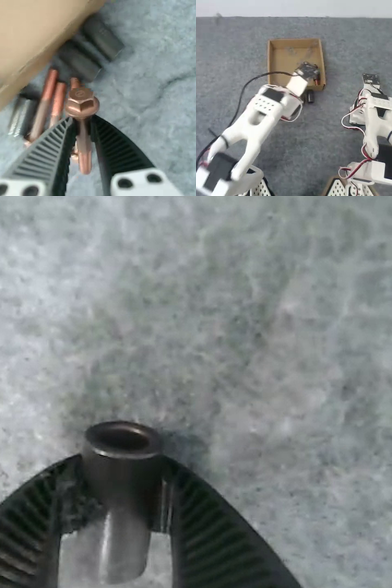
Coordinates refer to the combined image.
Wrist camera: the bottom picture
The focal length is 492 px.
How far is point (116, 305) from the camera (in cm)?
11.0
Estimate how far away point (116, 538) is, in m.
0.113
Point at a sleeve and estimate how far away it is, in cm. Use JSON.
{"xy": [121, 449], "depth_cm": 10.6}
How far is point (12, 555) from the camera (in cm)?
9.3
